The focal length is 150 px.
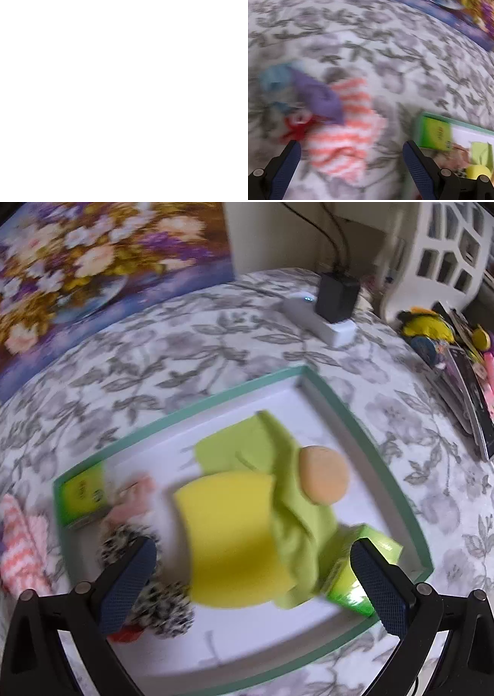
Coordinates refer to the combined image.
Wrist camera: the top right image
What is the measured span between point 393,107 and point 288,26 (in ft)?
0.85

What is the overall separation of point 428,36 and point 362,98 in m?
0.26

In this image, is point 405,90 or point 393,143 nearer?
point 393,143

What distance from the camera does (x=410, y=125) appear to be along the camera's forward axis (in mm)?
232

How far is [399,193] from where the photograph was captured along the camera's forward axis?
0.19 m

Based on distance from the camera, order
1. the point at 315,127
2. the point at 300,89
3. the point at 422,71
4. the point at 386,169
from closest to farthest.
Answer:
the point at 300,89, the point at 315,127, the point at 386,169, the point at 422,71

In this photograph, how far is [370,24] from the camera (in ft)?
0.95

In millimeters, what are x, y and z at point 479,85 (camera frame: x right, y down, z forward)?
(289, -38, 321)

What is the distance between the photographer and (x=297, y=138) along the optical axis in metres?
0.16

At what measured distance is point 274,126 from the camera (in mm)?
180

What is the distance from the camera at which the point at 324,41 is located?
0.24 meters

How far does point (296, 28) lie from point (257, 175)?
278mm

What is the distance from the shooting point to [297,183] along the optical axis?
0.531ft

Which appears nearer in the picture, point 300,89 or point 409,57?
point 300,89

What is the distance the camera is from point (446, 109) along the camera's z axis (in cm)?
26.3

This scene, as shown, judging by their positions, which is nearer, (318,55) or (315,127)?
(315,127)

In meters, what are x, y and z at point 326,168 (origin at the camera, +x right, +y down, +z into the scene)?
(-0.049, 0.080, 0.156)

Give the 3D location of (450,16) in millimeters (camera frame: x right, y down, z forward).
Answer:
(249, -246, 357)

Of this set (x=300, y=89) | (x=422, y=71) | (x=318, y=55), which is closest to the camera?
(x=300, y=89)

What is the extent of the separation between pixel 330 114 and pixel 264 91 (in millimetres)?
142

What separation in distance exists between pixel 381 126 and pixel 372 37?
0.544 feet

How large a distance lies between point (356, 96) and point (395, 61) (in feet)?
0.41

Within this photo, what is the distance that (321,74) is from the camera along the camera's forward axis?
22.5 cm
